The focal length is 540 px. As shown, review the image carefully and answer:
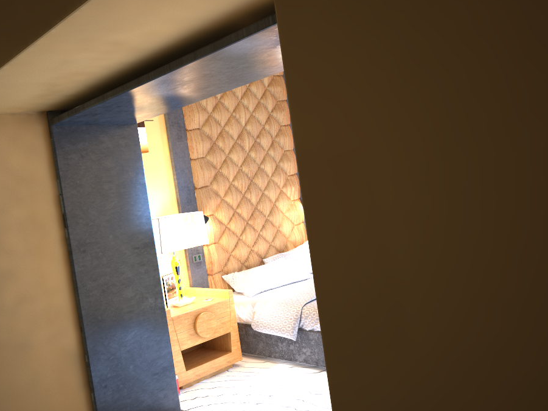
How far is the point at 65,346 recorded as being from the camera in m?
3.23

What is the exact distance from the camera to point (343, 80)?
1.01 m

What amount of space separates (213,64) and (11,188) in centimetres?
156

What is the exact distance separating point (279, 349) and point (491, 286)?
4011mm

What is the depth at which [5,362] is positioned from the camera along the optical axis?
300 cm

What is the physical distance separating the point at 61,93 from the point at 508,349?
260 cm

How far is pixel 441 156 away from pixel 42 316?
9.47 feet

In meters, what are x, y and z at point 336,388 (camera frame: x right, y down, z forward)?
(0.13, 0.38, 1.12)

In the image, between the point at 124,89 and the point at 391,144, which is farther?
the point at 124,89

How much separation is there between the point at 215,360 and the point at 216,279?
1.02 meters

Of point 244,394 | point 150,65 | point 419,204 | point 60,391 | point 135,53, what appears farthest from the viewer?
point 244,394

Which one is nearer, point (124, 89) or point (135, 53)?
point (135, 53)

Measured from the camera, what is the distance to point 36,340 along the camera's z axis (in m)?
3.12

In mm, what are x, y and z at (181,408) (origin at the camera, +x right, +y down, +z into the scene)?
(-695, 1522, 4047)

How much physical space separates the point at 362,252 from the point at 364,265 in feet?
0.08

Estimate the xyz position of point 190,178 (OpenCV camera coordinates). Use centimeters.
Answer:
(-83, -27, 537)

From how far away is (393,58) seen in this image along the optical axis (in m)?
0.93

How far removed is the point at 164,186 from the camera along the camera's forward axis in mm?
5214

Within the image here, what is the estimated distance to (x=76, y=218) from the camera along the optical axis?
330 cm

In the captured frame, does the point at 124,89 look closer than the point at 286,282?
Yes

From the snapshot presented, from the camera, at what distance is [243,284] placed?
17.4 ft

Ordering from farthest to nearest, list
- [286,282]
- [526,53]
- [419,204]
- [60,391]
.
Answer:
[286,282], [60,391], [419,204], [526,53]

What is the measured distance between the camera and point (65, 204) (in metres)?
3.26
